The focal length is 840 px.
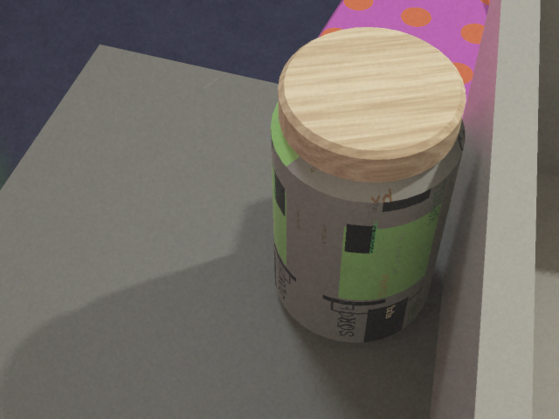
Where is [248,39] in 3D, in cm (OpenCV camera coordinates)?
(-6.3, -34.5, 170.9)

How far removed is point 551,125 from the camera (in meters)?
0.377

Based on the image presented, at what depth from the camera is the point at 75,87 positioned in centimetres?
44.6

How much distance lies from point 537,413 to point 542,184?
0.118 meters

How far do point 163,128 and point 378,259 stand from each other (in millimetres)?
170

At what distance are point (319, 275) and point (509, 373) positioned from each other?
0.112 metres

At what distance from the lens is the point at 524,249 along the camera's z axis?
233 mm

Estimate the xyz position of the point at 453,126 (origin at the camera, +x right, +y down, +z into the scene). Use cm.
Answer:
(5.5, -2.6, 26.6)

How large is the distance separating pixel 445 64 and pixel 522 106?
3.1 centimetres

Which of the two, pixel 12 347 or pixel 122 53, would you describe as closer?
pixel 12 347

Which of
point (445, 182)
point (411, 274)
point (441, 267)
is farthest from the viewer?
point (441, 267)

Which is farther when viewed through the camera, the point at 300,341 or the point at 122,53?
the point at 122,53

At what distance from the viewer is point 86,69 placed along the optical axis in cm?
45.4

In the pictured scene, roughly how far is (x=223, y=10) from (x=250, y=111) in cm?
138.5

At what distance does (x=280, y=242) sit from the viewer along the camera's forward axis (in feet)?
1.058

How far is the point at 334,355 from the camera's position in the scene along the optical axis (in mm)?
347

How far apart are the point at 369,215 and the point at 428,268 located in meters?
0.059

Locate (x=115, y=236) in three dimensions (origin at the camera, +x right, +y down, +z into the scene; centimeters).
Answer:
(-7.5, 1.3, 38.6)

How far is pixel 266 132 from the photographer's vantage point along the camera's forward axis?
0.425 meters

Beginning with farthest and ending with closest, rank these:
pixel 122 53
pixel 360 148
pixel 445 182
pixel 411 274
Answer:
1. pixel 122 53
2. pixel 411 274
3. pixel 445 182
4. pixel 360 148

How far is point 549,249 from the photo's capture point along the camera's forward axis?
0.375 metres

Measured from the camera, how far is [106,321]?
358 mm
